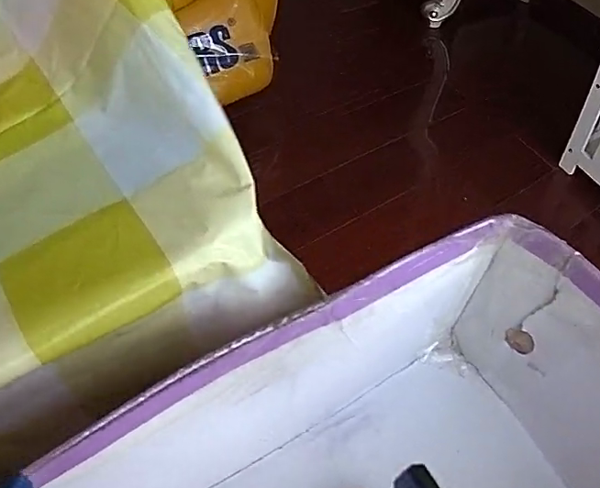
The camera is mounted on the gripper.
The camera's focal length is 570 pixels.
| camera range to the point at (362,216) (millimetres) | 1018 |
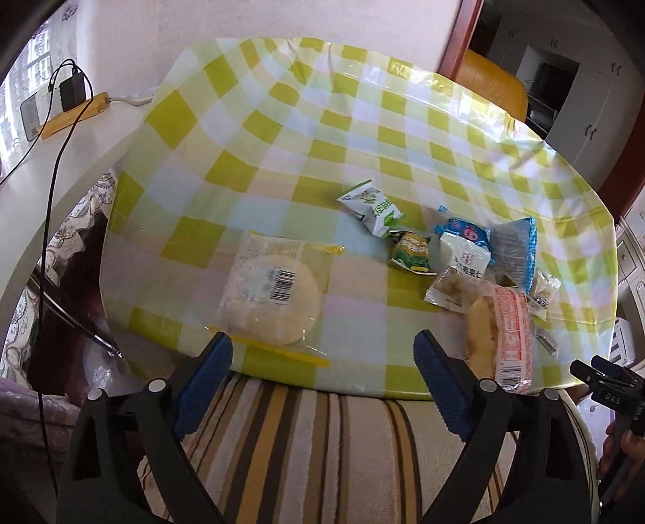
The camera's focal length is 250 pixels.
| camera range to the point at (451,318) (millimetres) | 224 |
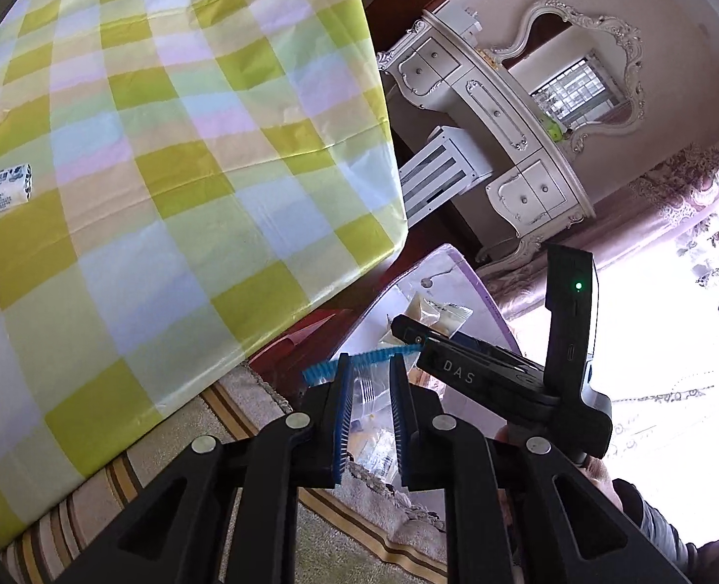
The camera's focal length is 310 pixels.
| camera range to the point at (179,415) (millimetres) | 121 |
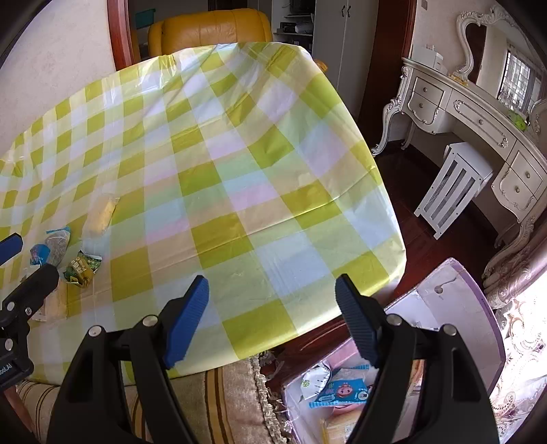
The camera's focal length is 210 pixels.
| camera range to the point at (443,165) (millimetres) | 752 |
